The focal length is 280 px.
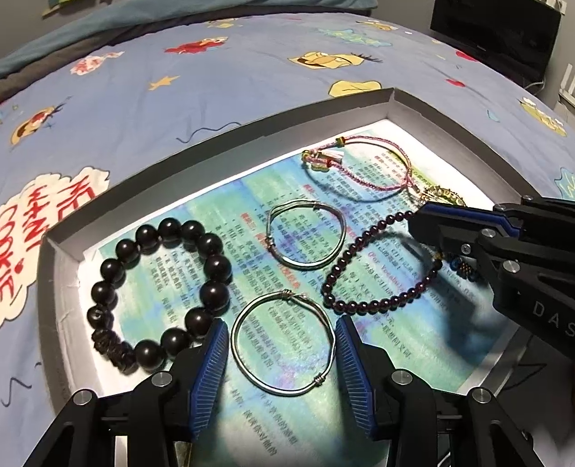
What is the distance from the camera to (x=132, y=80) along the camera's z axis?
345 mm

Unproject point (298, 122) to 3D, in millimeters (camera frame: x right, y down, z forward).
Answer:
(8, -79, 189)

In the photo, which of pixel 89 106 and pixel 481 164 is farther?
pixel 89 106

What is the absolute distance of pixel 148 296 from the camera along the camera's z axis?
0.133m

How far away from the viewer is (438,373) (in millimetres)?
107

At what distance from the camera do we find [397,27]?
2.293 feet

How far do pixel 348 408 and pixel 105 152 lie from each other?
0.274 meters

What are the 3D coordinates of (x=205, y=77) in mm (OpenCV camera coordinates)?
(-108, -211, 322)

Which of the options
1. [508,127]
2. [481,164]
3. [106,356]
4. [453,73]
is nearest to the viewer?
[106,356]

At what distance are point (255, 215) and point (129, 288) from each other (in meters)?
0.085

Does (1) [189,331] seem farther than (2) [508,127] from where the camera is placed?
No

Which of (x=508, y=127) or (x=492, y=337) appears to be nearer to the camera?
(x=492, y=337)

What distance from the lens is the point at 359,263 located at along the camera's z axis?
14.7 cm

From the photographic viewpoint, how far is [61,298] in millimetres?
114

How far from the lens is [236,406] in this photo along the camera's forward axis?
0.101m

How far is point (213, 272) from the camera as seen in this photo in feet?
0.432

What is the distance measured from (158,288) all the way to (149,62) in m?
0.479

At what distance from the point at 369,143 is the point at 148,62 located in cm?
44.9

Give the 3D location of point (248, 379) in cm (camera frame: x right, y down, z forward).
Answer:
(-1.7, 6.3, 10.9)

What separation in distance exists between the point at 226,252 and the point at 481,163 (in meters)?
0.198

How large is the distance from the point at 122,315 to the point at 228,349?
6.2 centimetres

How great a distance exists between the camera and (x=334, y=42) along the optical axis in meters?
0.452

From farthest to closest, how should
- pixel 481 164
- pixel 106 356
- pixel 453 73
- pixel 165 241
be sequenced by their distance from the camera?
pixel 453 73 > pixel 481 164 > pixel 165 241 > pixel 106 356
